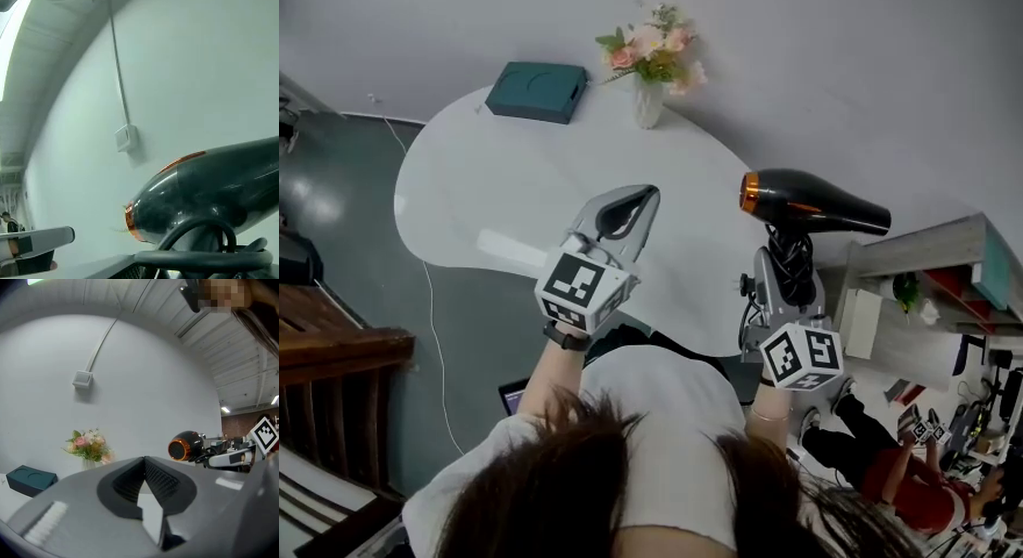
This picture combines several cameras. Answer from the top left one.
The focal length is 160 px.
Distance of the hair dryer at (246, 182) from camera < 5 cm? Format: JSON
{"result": false}
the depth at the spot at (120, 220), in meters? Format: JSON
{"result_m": 0.71}
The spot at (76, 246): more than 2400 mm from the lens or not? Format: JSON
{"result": false}
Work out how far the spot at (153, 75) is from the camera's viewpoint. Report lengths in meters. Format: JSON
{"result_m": 0.63}
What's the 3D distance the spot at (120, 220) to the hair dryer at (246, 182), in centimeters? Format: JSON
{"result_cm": 73}
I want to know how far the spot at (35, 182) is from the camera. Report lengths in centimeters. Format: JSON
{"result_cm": 248}
